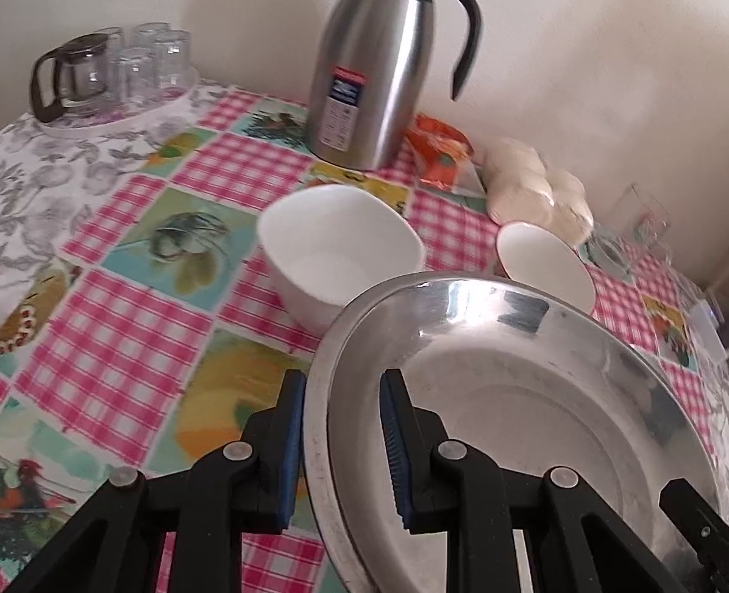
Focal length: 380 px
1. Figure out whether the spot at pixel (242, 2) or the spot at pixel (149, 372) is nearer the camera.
spot at pixel (149, 372)
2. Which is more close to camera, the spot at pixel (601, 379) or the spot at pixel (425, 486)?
spot at pixel (425, 486)
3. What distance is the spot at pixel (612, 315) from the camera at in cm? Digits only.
38
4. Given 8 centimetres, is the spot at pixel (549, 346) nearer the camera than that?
No.
